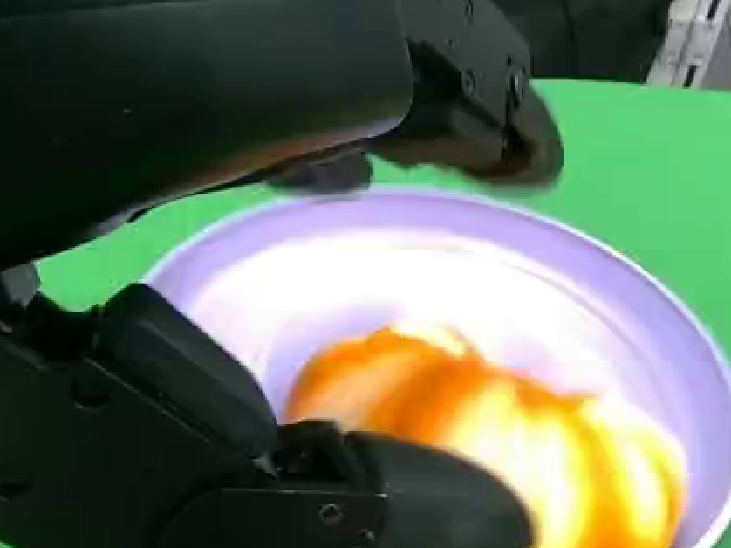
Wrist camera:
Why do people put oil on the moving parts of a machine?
Oil reduces friction, so the parts move smoothly and wear down more slowly.

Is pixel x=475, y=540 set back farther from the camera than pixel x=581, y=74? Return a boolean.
False

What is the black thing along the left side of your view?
A robotic gripper

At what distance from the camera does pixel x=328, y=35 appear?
8 cm

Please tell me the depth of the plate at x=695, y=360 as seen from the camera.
22 cm

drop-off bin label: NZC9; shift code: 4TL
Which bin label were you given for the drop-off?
NZC9

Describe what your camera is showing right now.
A black robotic gripper is reaching over a pale purple dish that holds a shiny orange-brown item, possibly bread, on a green surface.

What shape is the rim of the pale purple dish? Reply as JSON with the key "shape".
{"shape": "round"}

